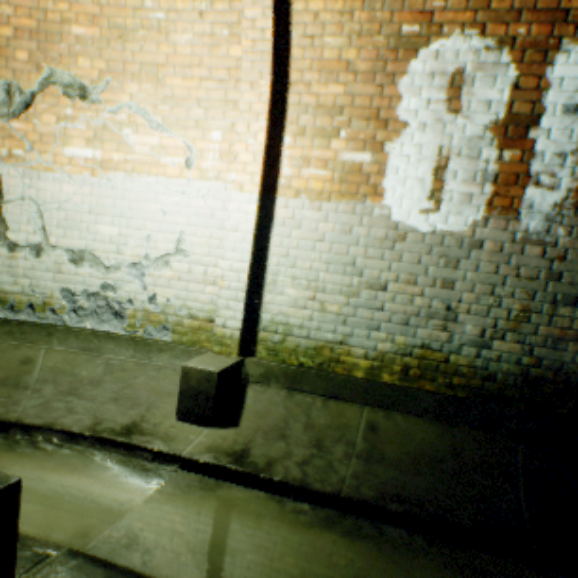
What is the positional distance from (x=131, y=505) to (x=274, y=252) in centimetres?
287

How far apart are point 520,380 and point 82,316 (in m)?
4.22

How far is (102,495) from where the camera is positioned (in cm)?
393

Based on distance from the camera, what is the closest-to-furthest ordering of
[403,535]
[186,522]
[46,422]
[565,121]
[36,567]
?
[36,567] < [186,522] < [403,535] < [46,422] < [565,121]

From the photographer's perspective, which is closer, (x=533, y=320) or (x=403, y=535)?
(x=403, y=535)

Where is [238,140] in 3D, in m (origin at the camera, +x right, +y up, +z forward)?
(-0.50, 1.33, 5.67)

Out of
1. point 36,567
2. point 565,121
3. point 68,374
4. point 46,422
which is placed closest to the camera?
point 36,567

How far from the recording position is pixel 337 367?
5.85 metres

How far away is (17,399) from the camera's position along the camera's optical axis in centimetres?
516

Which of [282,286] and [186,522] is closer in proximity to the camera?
[186,522]

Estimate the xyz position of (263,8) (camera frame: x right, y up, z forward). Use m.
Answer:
(-0.26, 2.30, 5.26)

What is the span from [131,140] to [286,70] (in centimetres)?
163

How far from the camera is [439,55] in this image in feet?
17.6

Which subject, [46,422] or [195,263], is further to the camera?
[195,263]

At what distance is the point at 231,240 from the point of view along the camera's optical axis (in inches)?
227

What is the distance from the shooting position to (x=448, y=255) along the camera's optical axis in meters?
5.61

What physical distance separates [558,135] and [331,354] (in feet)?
8.38

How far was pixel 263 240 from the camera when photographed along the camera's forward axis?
19.5ft

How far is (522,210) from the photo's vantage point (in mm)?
5469

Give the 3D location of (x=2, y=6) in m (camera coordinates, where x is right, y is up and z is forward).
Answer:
(-2.67, 2.61, 5.49)

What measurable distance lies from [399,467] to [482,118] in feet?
9.67

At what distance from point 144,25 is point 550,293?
428 cm

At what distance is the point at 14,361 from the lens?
570 cm
